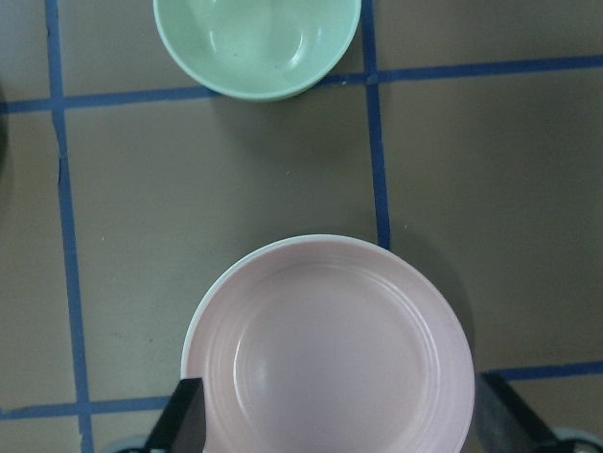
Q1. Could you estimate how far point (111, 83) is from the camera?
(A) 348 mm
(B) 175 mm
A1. A

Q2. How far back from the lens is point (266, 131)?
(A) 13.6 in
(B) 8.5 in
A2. A

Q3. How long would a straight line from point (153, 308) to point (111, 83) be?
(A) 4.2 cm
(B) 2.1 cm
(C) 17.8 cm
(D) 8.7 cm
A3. C

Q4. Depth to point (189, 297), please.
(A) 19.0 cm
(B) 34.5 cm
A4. B

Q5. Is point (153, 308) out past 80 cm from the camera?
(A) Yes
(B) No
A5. B

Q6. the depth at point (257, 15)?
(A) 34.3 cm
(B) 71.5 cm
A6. A

